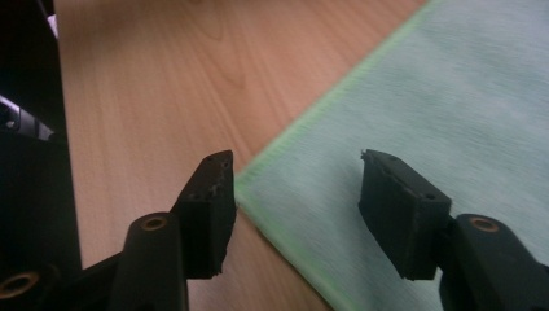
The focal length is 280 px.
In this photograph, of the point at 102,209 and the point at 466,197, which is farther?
the point at 102,209

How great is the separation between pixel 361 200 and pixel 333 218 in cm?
2.2

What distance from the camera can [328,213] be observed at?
0.12 m

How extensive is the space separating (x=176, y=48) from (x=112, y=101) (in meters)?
0.05

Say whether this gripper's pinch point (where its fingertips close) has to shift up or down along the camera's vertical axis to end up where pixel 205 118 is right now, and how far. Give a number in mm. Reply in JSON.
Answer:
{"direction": "up", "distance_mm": 26}

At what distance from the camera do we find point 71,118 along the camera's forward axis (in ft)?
0.54

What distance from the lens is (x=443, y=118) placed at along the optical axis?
0.408ft

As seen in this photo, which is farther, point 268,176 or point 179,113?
point 179,113

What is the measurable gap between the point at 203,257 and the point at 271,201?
5.6cm

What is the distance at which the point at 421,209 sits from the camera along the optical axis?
0.07m

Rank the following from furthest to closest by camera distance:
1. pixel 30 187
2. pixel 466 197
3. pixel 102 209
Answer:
pixel 30 187 > pixel 102 209 > pixel 466 197

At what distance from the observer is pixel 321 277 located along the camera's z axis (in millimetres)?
107

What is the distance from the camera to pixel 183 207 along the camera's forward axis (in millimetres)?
66

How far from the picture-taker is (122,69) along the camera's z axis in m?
0.17

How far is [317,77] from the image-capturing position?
145mm

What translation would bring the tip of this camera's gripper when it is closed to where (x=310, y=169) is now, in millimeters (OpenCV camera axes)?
(7, 0, 13)

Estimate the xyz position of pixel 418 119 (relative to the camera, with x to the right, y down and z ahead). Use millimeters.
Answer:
(65, -16, 126)

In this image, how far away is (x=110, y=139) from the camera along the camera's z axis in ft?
0.50

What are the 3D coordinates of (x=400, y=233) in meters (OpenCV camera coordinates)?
(0.032, 0.020, 0.071)

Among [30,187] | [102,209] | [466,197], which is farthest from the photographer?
[30,187]

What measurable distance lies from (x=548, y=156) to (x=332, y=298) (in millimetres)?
102

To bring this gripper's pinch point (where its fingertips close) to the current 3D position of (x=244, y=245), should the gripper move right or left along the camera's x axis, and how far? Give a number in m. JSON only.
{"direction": "left", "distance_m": 0.021}

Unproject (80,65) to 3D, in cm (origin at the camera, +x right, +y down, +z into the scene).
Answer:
(-12.6, -5.8, 18.2)

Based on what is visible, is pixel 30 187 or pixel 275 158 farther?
pixel 30 187

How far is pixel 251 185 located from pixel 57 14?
0.21 m

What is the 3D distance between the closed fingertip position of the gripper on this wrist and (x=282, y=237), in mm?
28
